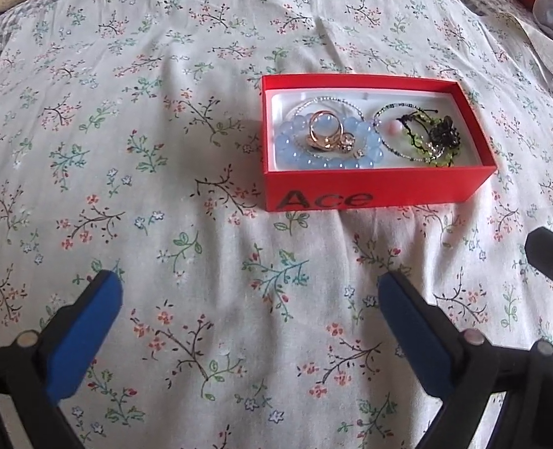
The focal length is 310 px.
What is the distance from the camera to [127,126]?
0.251 meters

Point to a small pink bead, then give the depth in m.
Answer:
(394, 130), 0.215 m

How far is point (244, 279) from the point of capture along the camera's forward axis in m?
0.210

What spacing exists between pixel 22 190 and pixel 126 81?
160 millimetres

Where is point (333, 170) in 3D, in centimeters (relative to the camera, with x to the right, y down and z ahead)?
(3.6, -3.3, 18.5)

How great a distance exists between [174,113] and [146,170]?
61 mm

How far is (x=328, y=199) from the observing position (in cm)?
22.0

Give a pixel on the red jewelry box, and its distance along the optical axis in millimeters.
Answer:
(375, 194), 213 millimeters

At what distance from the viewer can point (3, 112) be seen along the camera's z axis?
10.07 inches

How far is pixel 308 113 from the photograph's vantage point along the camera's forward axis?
224mm

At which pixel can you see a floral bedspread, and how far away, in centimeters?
[171,184], 23.2 centimeters

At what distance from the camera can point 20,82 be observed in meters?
0.283

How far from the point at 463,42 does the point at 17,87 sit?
0.680 metres

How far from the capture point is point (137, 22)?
0.341 m

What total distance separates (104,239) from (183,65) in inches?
8.21

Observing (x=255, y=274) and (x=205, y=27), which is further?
(x=205, y=27)

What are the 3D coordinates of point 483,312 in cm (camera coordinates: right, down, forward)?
(16.6, 7.5, 19.6)

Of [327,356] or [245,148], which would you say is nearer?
[327,356]

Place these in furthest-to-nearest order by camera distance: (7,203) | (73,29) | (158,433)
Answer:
(73,29), (7,203), (158,433)

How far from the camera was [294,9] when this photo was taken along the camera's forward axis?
34.0 centimetres
